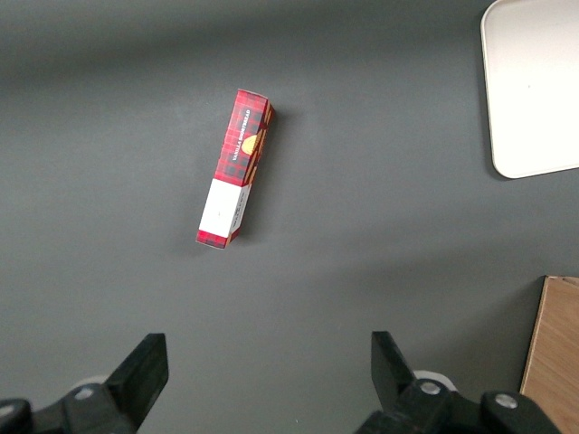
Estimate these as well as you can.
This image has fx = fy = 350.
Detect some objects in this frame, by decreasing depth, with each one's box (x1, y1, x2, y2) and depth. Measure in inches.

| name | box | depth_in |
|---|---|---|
| white tray | [481, 0, 579, 178] | 19.7 |
| red plaid box | [196, 90, 274, 249] | 17.5 |

